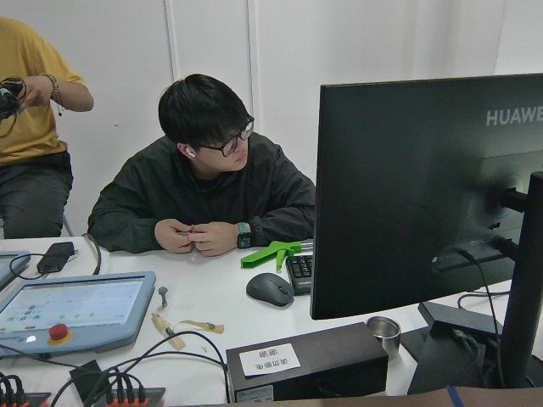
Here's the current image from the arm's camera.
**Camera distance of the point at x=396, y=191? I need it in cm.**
48.3

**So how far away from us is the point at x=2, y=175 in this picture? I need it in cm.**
137.1

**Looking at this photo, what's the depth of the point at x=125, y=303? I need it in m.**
0.768

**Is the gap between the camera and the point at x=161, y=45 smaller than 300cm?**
Yep.

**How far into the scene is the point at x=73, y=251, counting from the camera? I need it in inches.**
40.1

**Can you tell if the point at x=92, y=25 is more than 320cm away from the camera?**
Nope.

